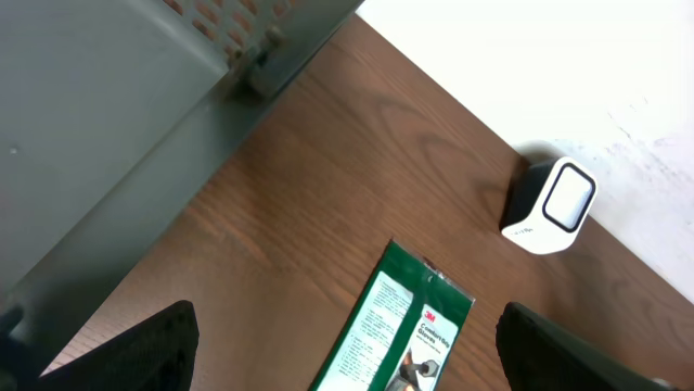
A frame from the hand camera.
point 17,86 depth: 30.6cm
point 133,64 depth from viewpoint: 34.7cm
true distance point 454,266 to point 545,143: 24.4cm
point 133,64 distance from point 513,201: 51.3cm
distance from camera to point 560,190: 47.6cm
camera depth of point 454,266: 46.9cm
